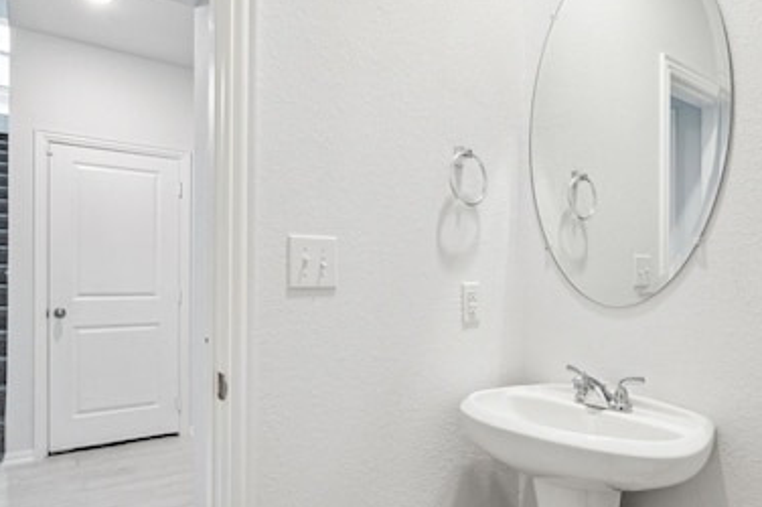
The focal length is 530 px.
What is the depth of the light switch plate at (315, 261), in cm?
116.3
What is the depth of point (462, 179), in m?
1.396
